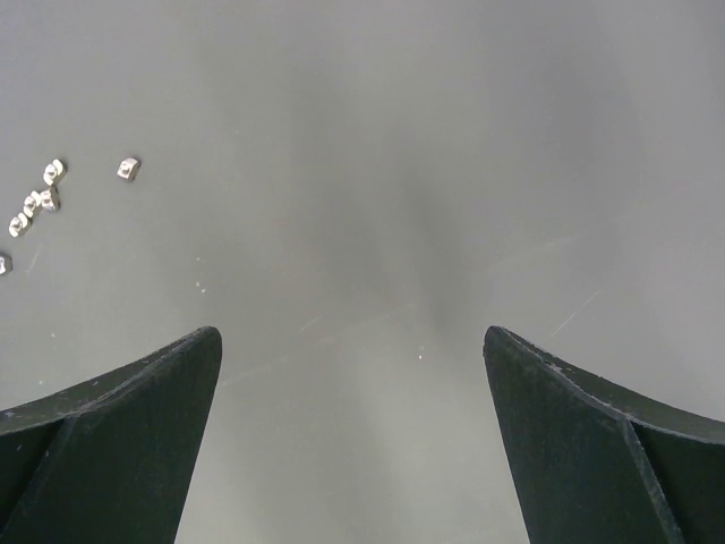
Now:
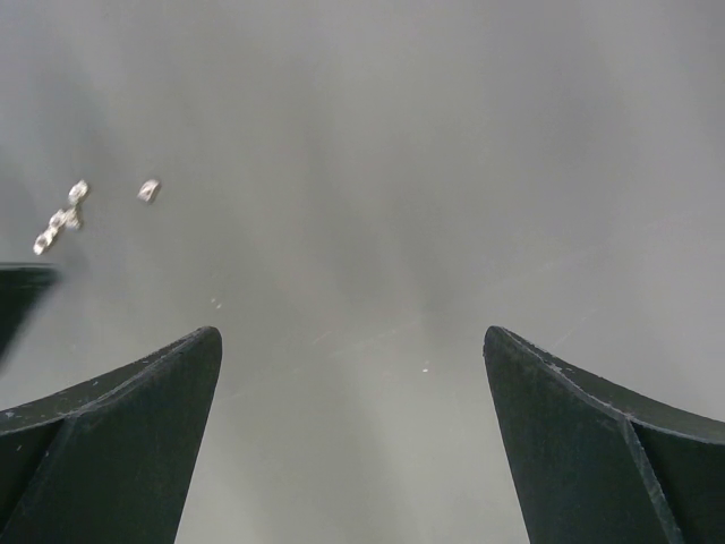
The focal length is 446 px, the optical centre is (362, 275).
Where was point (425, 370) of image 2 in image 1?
[421, 356]
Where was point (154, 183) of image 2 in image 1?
[133, 161]
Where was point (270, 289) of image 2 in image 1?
[257, 273]
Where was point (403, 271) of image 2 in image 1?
[398, 253]
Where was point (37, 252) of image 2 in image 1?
[13, 235]
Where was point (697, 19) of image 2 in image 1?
out of view
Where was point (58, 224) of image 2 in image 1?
[33, 206]
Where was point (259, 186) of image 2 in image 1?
[245, 164]
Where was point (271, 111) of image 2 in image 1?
[256, 83]
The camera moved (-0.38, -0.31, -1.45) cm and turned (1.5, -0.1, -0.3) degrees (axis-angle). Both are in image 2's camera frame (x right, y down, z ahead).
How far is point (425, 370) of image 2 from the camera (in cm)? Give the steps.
In image 1: (421, 356)
Lens distortion: small
Without the rotation = (421, 356) rotated by (-1.5, 0.1, 0.3) degrees = (422, 368)
Shift in x = 422 - 425 = -3 px, too small to triangulate
Depth by eye ≈ 26.4 cm
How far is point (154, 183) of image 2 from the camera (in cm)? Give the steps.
In image 1: (133, 161)
Lens distortion: small
Without the rotation = (133, 161) rotated by (-1.5, 0.1, 0.3) degrees = (136, 172)
Shift in x = 136 - 154 = -18 px
Pixels from centre = 136 - 362 = -226 px
Depth = (focal length × move right - pixels from centre × move ahead) / shift = (446 × (-0.38) - (-226) × (-1.45)) / (-18) = (-169.48 - 327.7) / (-18) = -497.18 / (-18) = 27.6 cm
